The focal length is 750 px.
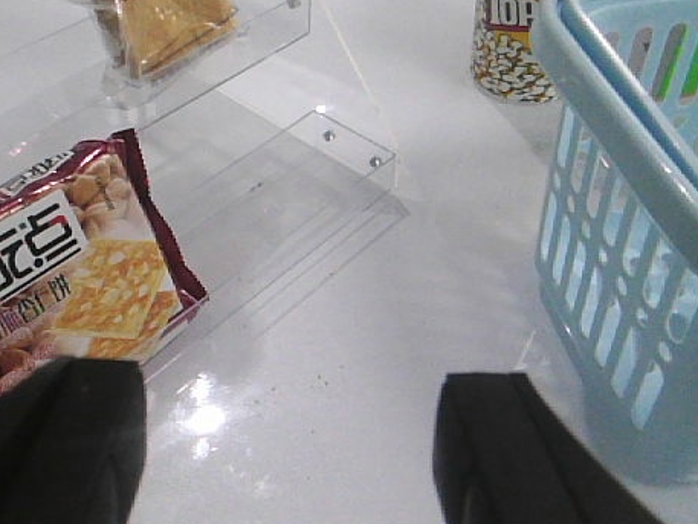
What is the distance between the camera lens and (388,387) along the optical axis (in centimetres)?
43.0

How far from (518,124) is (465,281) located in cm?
17.3

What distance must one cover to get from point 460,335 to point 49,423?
377 mm

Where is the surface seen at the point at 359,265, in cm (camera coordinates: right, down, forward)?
(0.7, 0.2, 49.4)

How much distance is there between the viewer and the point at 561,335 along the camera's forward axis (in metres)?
0.456

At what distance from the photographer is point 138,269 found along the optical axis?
39.8 cm

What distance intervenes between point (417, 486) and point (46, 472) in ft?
1.068

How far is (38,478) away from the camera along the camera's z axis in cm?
8.5

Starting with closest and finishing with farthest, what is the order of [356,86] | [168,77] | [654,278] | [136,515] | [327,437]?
[654,278], [136,515], [327,437], [168,77], [356,86]

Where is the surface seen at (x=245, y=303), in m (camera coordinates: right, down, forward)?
(-0.065, 0.026, 0.468)

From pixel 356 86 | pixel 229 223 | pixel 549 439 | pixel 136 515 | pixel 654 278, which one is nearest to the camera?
pixel 549 439

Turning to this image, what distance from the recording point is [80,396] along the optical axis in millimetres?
102

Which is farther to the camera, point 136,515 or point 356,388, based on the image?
point 356,388

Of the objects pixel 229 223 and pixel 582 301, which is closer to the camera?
pixel 582 301

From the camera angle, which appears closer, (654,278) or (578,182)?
(654,278)

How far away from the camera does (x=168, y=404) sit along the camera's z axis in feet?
1.366

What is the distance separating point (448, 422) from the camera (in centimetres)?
10.4

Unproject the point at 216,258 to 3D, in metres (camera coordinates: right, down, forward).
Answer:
(-0.088, -0.002, 0.493)

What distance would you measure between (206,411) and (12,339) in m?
0.112

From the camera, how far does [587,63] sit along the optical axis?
320 millimetres

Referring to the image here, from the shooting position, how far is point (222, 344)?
44.6 cm

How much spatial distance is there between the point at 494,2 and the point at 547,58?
0.799 feet
